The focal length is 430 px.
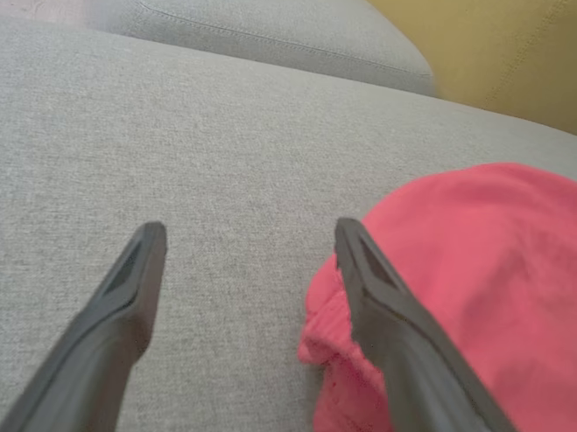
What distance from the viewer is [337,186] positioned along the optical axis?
27.0 cm

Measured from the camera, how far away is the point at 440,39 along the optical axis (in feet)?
2.688

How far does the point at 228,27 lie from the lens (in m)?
0.569

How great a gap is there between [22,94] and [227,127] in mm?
124

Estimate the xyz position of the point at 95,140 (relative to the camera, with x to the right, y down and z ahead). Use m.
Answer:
(-0.105, -0.041, 0.223)

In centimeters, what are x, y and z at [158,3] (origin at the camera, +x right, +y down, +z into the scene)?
(-17.3, -28.4, 54.0)

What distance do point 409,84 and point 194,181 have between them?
1.978 feet

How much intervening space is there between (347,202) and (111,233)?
13.8 cm

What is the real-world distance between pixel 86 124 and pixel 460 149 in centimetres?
30.3

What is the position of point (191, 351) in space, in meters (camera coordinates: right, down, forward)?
(-0.037, 0.052, 0.163)

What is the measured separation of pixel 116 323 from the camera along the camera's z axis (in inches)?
2.93

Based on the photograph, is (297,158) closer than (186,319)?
No

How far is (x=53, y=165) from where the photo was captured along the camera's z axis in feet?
0.654

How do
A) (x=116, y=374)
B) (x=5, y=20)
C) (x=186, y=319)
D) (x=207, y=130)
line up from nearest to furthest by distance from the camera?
(x=116, y=374) → (x=186, y=319) → (x=207, y=130) → (x=5, y=20)

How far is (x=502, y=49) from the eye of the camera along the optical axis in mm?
723

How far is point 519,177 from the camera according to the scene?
0.261 meters

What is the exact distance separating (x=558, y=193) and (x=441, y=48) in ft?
2.102

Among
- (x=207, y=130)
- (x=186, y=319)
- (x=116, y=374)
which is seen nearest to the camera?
(x=116, y=374)

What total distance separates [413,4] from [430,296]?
2.888ft

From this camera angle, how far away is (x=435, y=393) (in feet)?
0.220

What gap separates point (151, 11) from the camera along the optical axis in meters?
0.533

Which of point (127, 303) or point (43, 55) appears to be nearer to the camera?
point (127, 303)

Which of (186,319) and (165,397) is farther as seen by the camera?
(186,319)
